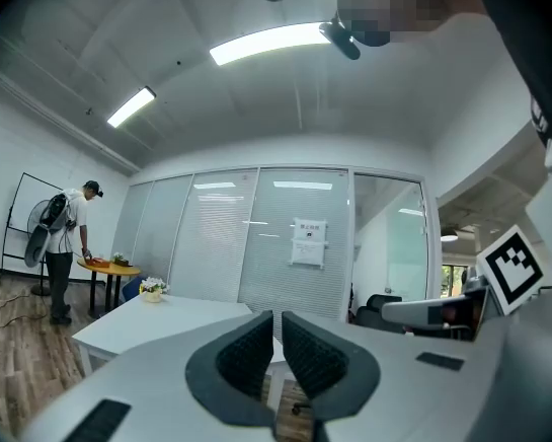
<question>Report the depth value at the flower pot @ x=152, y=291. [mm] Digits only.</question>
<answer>955</answer>
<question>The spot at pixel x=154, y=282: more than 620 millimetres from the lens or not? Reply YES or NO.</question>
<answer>YES</answer>
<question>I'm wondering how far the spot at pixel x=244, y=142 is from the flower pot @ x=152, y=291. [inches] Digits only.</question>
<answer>90.1</answer>
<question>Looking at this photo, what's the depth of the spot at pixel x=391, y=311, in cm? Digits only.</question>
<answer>14.4</answer>
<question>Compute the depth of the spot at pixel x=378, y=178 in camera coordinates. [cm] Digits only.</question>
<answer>174.1</answer>
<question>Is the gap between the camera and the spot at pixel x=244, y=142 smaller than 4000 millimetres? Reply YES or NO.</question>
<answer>YES</answer>
